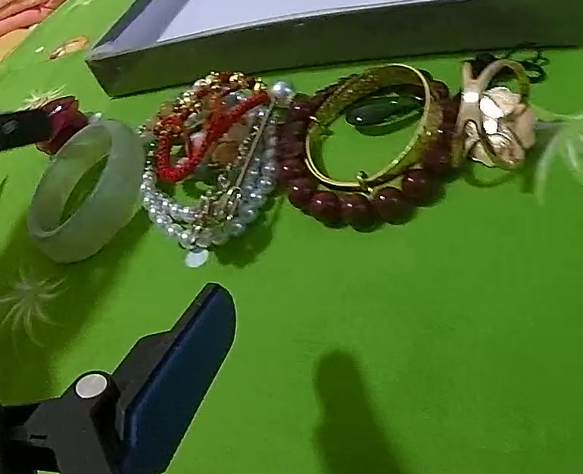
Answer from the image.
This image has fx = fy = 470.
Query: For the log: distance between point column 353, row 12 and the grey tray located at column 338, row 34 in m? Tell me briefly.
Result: Approximately 0.016 metres.
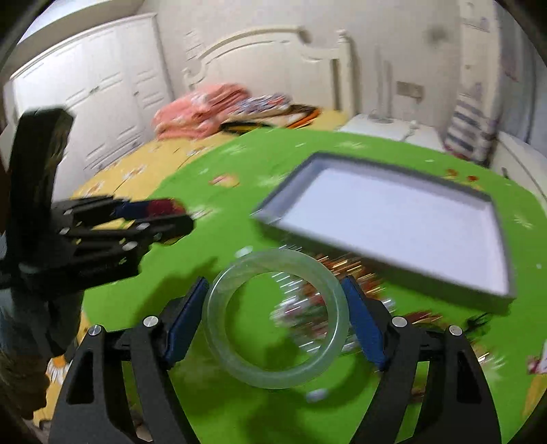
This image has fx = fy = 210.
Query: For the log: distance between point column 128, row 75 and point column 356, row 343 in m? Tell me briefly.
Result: Approximately 2.565 metres.
